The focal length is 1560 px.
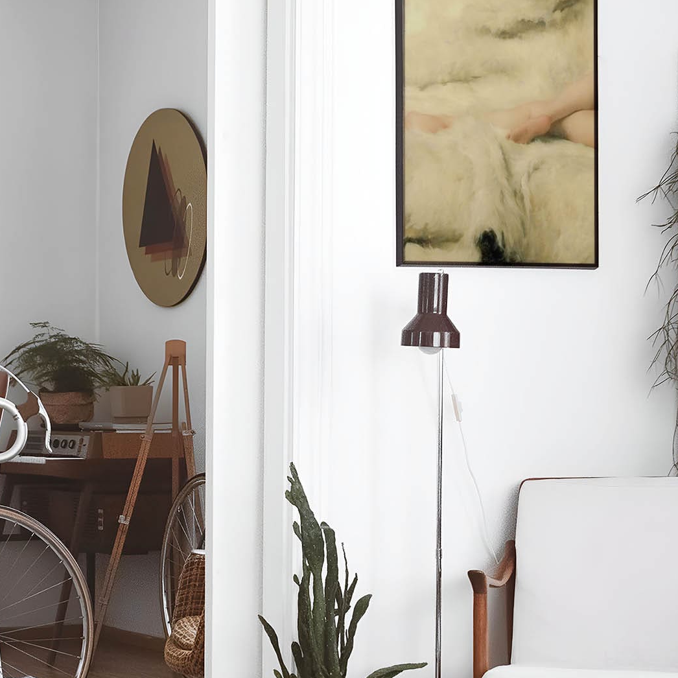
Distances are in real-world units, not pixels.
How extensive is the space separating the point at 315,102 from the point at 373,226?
1.04 ft

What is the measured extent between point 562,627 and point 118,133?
3.96 m

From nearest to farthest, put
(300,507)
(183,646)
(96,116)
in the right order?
1. (300,507)
2. (183,646)
3. (96,116)

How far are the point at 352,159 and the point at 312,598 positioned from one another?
3.31ft

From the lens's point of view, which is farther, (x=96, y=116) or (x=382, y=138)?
(x=96, y=116)

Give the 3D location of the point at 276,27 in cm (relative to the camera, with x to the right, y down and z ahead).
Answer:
(-14, -72, 361)

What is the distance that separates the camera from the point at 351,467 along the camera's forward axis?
359 cm

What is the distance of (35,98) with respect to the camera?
6.96 meters

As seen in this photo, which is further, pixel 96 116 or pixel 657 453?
pixel 96 116

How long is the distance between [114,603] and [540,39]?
3.67 meters

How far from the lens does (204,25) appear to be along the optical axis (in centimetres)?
620

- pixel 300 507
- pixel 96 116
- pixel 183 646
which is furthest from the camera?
pixel 96 116

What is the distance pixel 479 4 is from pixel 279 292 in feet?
2.84

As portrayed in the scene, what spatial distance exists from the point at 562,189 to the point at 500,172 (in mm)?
193

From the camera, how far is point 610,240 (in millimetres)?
3985

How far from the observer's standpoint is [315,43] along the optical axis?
357 centimetres

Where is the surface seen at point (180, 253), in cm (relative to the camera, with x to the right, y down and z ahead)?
(-64, -34, 627)

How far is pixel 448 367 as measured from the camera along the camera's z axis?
3.74m

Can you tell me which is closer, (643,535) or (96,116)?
(643,535)

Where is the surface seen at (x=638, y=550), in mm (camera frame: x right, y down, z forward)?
(692, 489, 3608)

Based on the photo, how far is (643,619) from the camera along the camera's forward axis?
11.7 ft

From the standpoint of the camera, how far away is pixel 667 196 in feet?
13.3

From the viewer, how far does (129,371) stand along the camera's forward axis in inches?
262
